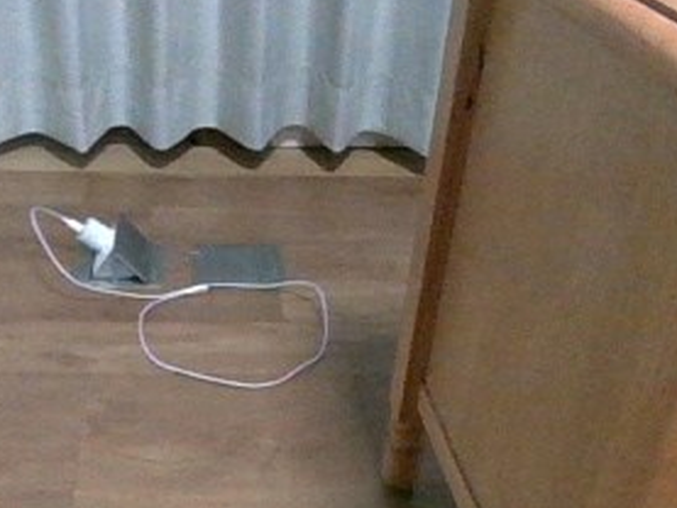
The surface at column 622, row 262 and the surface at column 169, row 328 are 31.7 inches apart.
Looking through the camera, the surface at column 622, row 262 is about 19.5 inches away.
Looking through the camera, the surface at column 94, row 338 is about 46.3 inches away.
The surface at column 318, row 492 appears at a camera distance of 37.4 inches.
